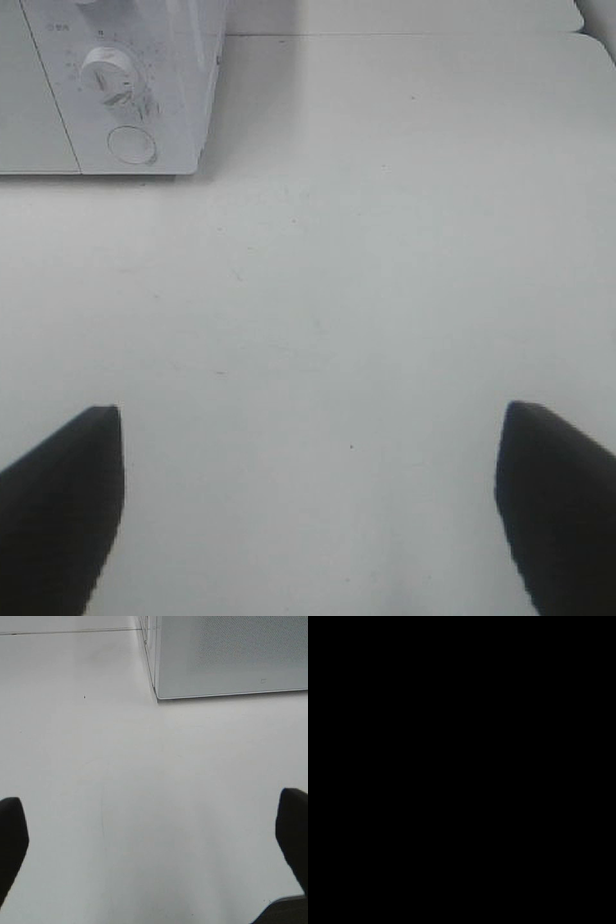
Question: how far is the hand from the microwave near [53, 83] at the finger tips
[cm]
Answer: 42.1 cm

